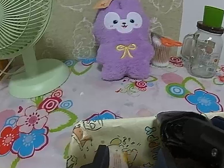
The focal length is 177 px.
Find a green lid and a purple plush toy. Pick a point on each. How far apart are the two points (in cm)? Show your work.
Green lid: pixel (213, 17), depth ≈ 34.9 cm
Purple plush toy: pixel (122, 42), depth ≈ 37.7 cm
Difference across the image ≈ 22.5 cm
Depth difference = 37.7 - 34.9 = 2.8 cm
Straight-line distance = sqrt(difference across the image^2 + depth difference^2) = sqrt(22.5^2 + 2.8^2) = 22.7 cm
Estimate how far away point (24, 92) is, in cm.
35.2
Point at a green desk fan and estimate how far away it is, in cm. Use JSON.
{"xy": [6, 19], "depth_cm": 21.1}
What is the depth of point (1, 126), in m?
0.280
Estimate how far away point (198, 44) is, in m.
0.397
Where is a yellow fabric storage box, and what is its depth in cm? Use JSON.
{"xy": [118, 134], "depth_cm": 17.7}
